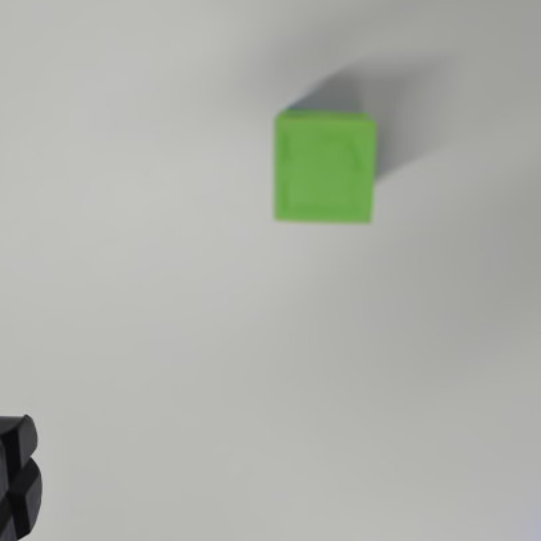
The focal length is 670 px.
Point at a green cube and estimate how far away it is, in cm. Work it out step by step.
Pixel: (324, 148)
Edge pixels: (276, 165), (374, 167)
Span in the image = sqrt((374 - 276)^2 + (167 - 165)^2) = 98 px
Actual span: about 5.2 cm
Distance from the camera = focal length * actual span / span in the image = 670 * 5.2 / 98 = 35.6 cm
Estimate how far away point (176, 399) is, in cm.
51.4
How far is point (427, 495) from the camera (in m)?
0.539
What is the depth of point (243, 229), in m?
0.474
